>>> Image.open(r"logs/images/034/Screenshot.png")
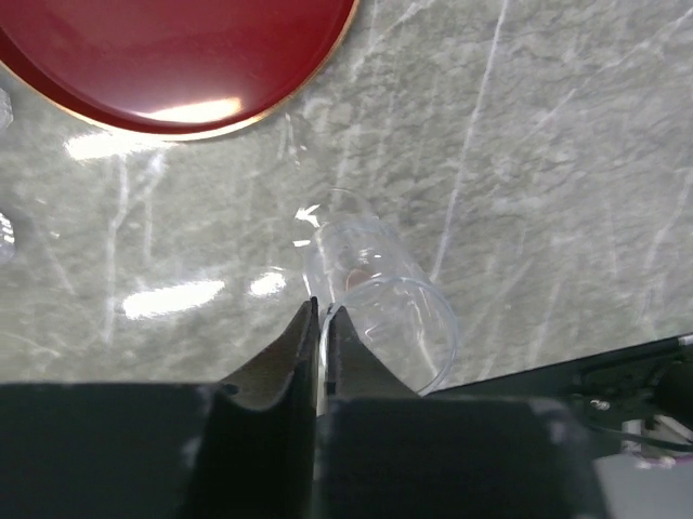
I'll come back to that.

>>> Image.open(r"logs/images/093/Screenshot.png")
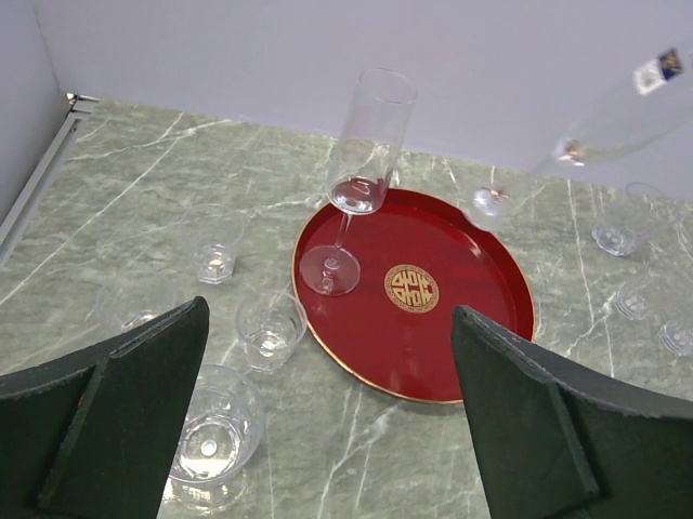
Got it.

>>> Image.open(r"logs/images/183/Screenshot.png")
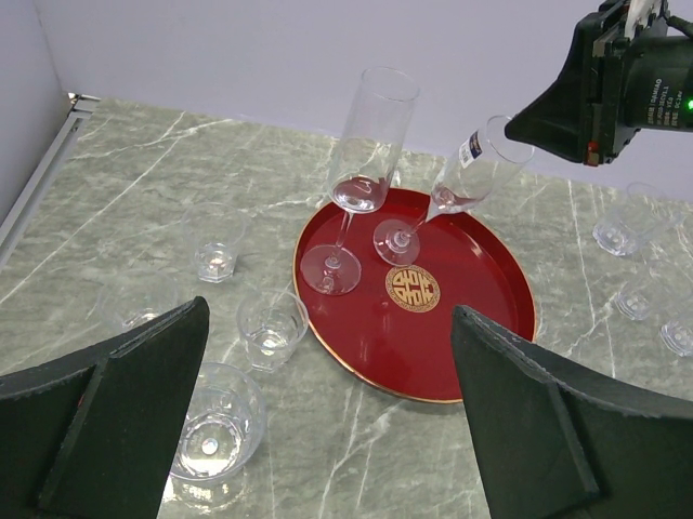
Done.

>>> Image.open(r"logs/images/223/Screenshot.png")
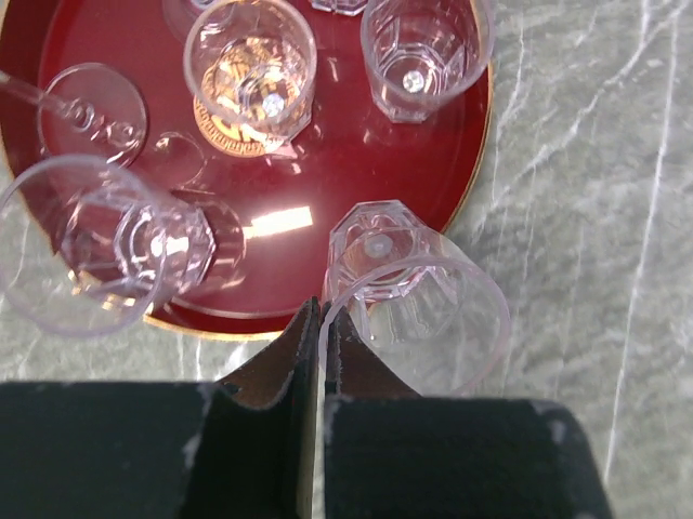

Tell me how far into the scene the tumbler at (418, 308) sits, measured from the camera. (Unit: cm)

17.2 centimeters

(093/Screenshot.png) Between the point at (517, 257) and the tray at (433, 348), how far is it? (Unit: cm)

22.2 centimeters

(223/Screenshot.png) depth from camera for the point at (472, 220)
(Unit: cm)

27.7 centimeters

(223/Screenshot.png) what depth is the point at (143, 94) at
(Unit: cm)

27.5 centimeters

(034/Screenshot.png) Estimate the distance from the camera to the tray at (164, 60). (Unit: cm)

32.7 centimeters

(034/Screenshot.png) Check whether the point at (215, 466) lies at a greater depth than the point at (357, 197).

no

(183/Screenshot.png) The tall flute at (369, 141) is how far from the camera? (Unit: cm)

35.0 centimeters

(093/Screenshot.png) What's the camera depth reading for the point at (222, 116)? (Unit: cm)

64.3 centimeters

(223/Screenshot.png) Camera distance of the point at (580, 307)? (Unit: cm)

27.8 centimeters

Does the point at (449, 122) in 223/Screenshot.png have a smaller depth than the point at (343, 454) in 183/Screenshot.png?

yes

